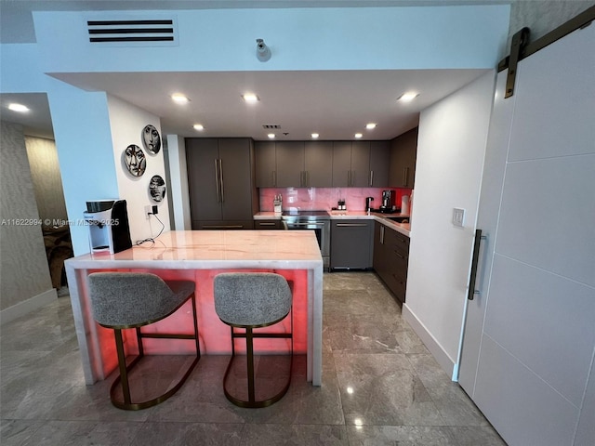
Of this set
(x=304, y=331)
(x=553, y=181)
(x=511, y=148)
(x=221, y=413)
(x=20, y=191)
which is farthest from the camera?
(x=20, y=191)

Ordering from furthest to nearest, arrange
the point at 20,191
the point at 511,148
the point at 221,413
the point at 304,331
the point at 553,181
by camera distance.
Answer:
the point at 20,191 → the point at 304,331 → the point at 221,413 → the point at 511,148 → the point at 553,181

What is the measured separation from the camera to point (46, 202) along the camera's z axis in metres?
3.18

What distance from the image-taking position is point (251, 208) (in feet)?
11.9

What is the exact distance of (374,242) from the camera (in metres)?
3.60

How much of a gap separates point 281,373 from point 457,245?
1.64 m

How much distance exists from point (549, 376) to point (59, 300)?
4539 mm

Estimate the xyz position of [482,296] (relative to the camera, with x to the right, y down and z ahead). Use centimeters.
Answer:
(116, 46, 142)

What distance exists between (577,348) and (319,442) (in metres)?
1.30

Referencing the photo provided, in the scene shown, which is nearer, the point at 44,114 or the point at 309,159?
the point at 44,114

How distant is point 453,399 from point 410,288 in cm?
98

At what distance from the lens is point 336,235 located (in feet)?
11.9

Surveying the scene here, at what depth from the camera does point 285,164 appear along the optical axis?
3812 millimetres

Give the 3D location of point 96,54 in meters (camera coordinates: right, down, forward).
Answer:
(-1.23, -1.03, 1.38)

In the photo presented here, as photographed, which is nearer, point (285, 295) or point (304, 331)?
point (285, 295)

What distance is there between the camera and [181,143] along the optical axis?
3.40 m

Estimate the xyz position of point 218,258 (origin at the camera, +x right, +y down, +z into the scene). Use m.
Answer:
(-0.51, 0.23, 1.48)

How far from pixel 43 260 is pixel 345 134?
4.18 meters

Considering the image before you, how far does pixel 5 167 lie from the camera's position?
95.2 inches

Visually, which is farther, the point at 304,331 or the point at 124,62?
the point at 304,331

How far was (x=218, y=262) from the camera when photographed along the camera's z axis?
57.1 inches

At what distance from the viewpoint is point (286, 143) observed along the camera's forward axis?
3.76 metres

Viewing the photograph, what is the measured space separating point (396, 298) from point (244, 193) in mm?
2643
